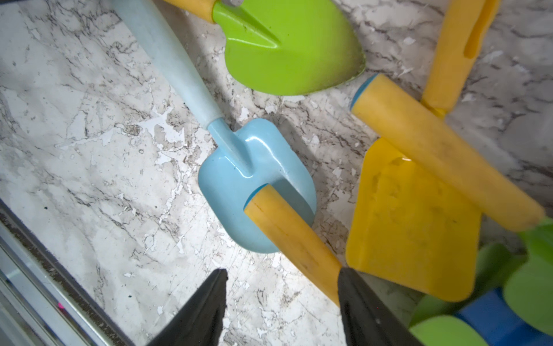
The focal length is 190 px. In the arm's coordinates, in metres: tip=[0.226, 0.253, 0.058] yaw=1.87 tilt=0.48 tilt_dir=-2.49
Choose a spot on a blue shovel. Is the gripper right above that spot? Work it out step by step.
Blue shovel: at (255, 168)
Going straight down, the gripper lands at: (286, 258)
Error right in the picture ~ -0.027 m
Error up in the picture ~ 0.052 m
Picture right, in the arm's axes = (cos(yaw), sin(yaw)) = (cos(1.87), sin(1.87)) = (-0.295, 0.956)
Picture up, in the arm's axes = (-sin(yaw), cos(yaw)) = (-0.956, -0.295)
Move = error right * picture right + error up * picture up = -0.027 * (-0.295, 0.956) + 0.052 * (-0.956, -0.295) = (-0.042, -0.041) m
New position = tip + move = (0.226, 0.253) + (-0.042, -0.041) = (0.184, 0.212) m
Length of the move = sqrt((-0.042)**2 + (-0.041)**2) = 0.059 m
Lined up (within 0.02 m)? 0.059 >= 0.02, so no
